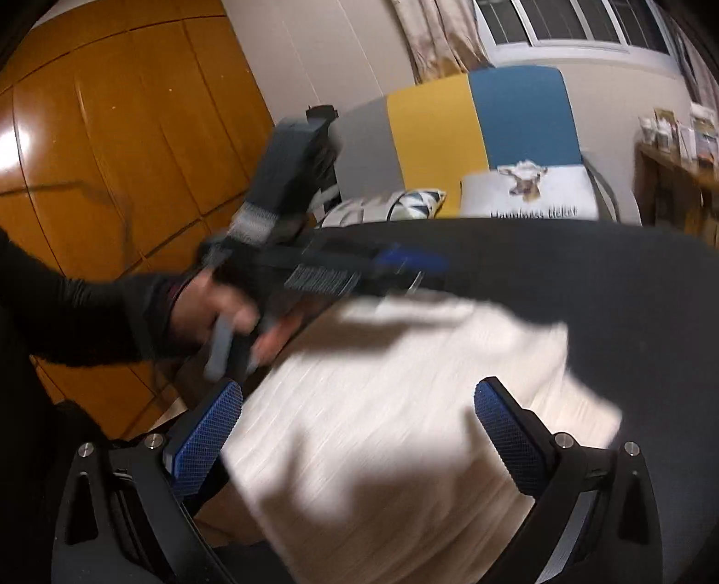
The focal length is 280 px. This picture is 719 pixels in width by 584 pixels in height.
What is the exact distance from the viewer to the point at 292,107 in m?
1.48

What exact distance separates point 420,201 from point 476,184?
0.22 meters

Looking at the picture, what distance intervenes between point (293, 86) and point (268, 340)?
1793 mm

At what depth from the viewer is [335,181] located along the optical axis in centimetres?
136.7

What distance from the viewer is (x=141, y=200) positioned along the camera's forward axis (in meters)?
1.00

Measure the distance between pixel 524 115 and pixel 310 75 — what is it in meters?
1.21

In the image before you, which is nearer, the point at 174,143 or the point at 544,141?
the point at 544,141

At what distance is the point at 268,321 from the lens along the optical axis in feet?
0.61

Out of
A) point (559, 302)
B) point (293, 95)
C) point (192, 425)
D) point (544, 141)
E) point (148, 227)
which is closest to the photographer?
point (192, 425)

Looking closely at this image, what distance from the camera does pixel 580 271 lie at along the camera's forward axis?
0.30 metres

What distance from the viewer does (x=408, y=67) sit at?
3.416 feet

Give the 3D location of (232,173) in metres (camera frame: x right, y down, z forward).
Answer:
(-0.717, -0.679, 1.389)

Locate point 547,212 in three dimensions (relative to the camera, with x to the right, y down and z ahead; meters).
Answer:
(0.555, -0.237, 0.678)

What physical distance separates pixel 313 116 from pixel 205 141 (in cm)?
61.7

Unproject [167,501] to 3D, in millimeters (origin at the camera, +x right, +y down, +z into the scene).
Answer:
(-45, 50, 41)

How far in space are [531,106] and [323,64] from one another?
1.14 m

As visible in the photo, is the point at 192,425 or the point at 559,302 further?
the point at 559,302

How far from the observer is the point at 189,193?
3.936ft

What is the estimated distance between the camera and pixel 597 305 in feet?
0.80

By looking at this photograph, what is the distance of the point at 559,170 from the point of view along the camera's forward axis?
0.71 meters

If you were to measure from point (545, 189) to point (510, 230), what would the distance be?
44.8 centimetres

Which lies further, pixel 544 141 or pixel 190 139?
pixel 190 139

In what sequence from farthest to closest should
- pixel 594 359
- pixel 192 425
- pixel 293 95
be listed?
pixel 293 95
pixel 594 359
pixel 192 425
